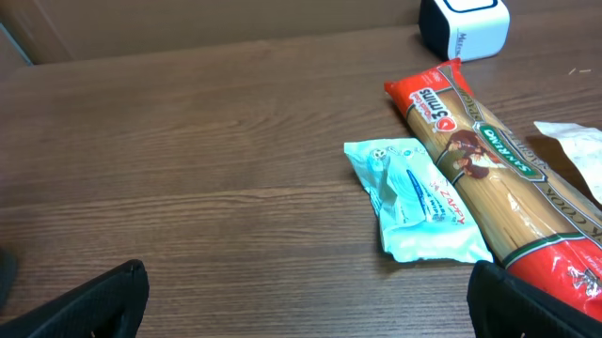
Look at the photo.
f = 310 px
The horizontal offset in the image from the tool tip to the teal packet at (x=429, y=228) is 10 cm to the right.
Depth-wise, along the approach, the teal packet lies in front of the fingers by 12 cm.
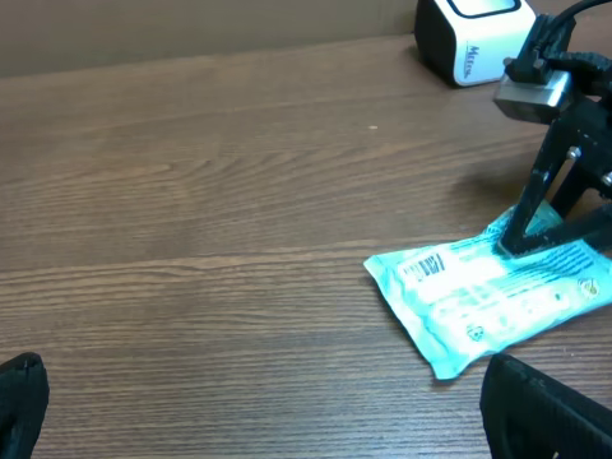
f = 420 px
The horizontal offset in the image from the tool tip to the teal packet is 13 cm to the right.
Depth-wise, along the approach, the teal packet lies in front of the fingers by 13 cm.
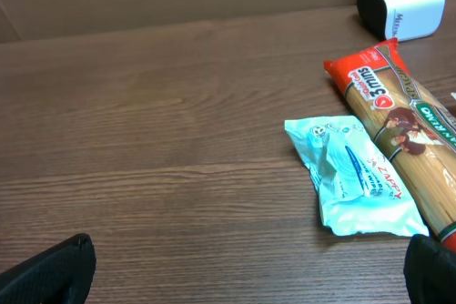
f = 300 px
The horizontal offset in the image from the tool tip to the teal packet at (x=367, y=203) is 10 cm to the right.
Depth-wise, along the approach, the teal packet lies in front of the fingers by 12 cm.
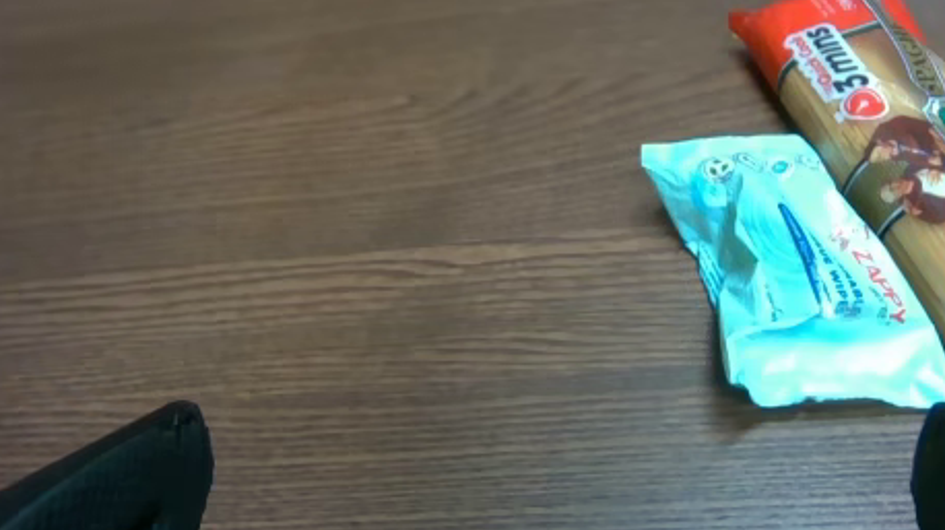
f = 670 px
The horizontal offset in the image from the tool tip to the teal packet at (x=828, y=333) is 10 cm to the right.
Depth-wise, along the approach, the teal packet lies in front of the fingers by 12 cm.
